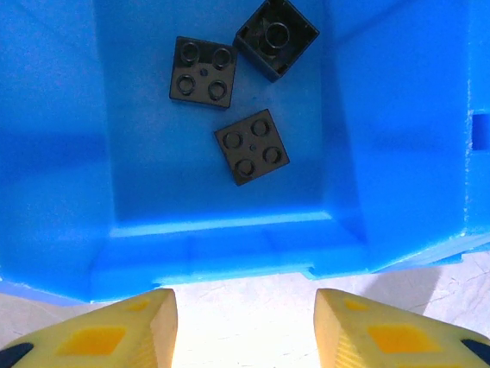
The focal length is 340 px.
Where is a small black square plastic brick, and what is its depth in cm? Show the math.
Pixel: (277, 34)
Edge pixels: (251, 62), (299, 11)
Span in pixels = sqrt((299 - 251)**2 + (62 - 11)**2) = 70 px
Physical span ~ 3.5 cm
Depth = focal length * physical span / span in pixels = 340 * 3.5 / 70 = 17.0 cm
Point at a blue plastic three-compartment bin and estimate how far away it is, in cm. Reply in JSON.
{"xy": [106, 197], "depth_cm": 18.0}
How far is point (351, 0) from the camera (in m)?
0.164
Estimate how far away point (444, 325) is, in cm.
6.9
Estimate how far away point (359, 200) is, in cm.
16.6
